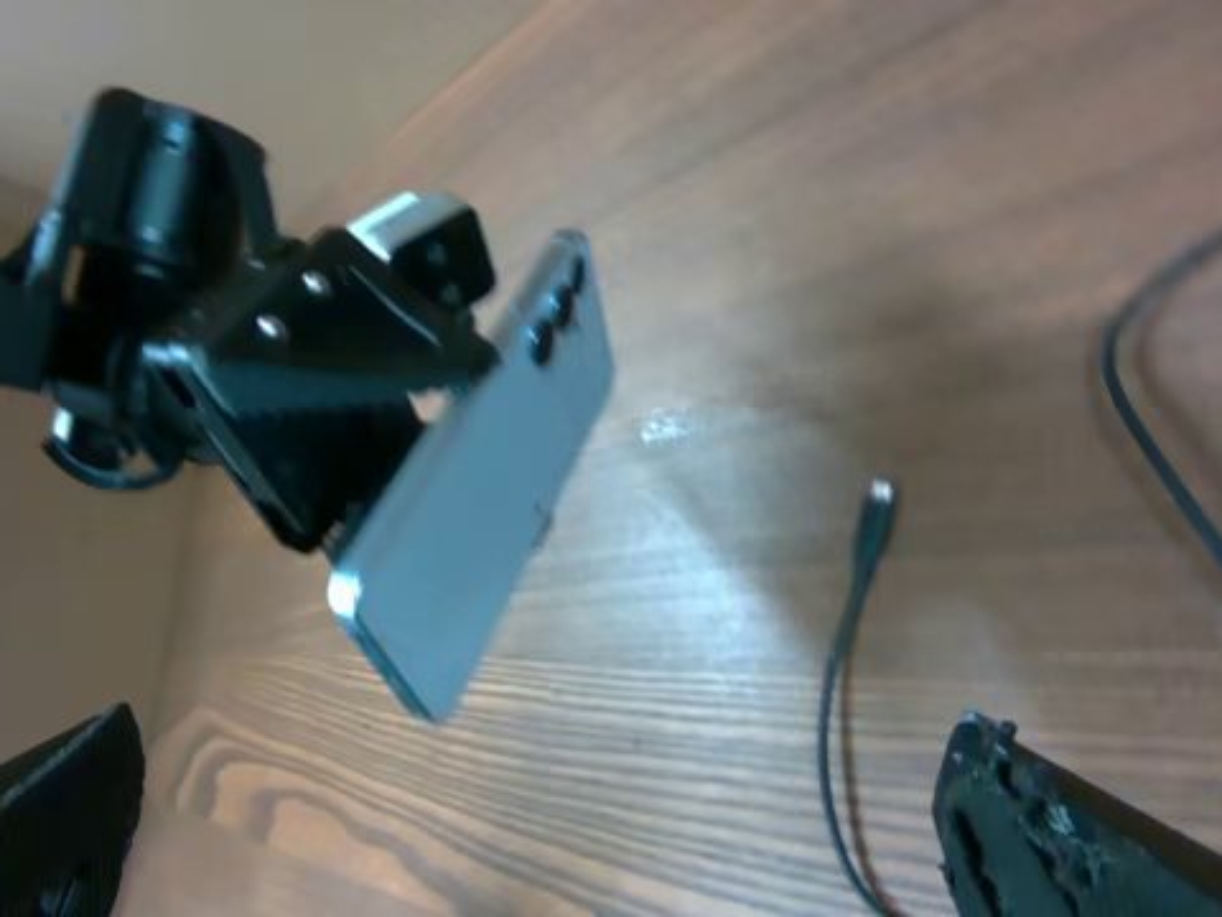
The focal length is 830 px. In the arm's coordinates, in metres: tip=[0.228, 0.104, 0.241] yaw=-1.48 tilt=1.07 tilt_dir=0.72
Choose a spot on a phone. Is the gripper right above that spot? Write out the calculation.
Phone: at (444, 538)
Where the gripper would land: (1136, 769)
Offset right in the image ≈ -0.094 m
Offset up in the image ≈ 0.055 m
Image right, in the arm's axes = (cos(yaw), sin(yaw)) = (cos(-1.48), sin(-1.48)) = (0.091, -0.996)
Image up, in the arm's axes = (-sin(yaw), cos(yaw)) = (0.996, 0.091)
Move = offset right * image right + offset up * image up = -0.094 * (0.091, -0.996) + 0.055 * (0.996, 0.091) = (0.046, 0.099) m
Target = tip + move = (0.228, 0.104) + (0.046, 0.099) = (0.274, 0.203) m
Distance to move = sqrt(0.046^2 + 0.099^2) = 0.109 m
Lined up (within 0.02 m)? 0.109 >= 0.02, so no
